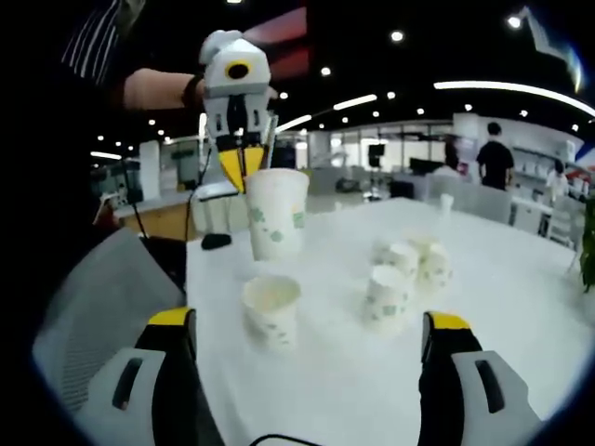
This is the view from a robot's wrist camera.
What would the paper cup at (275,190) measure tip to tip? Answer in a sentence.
I'd guess 0.083 meters.
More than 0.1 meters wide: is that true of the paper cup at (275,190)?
No.
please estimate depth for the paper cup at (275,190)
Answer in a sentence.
The camera is 0.177 meters from the paper cup at (275,190).
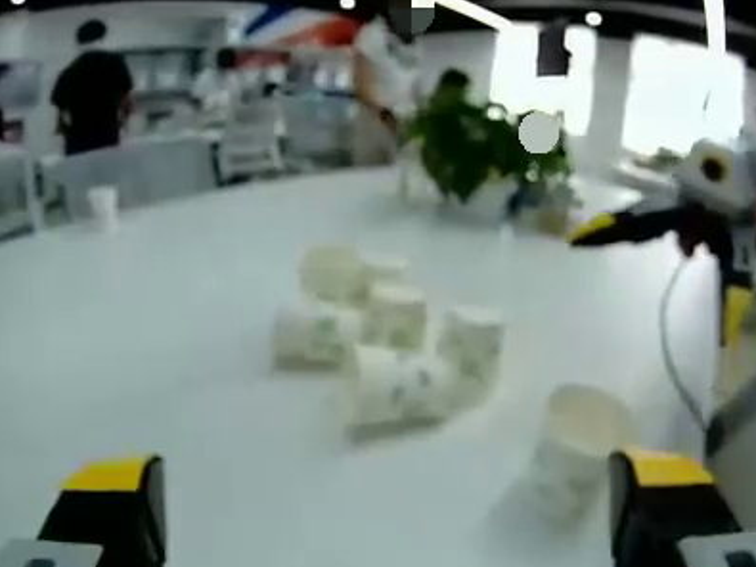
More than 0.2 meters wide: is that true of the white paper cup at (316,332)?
No.
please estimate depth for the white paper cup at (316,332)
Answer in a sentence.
The camera is 0.388 meters from the white paper cup at (316,332).
